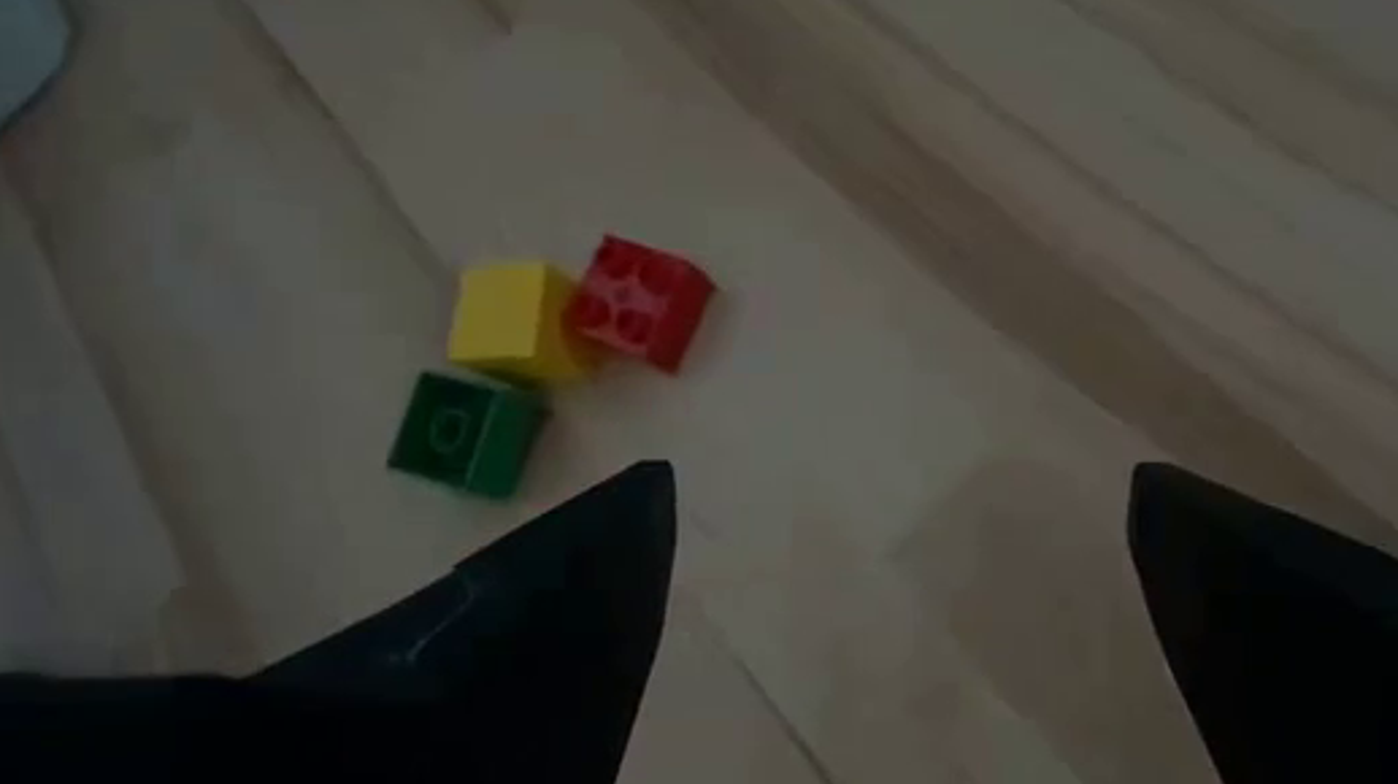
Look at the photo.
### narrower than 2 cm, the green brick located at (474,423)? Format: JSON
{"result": false}

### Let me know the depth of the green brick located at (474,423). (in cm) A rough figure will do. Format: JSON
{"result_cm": 26}

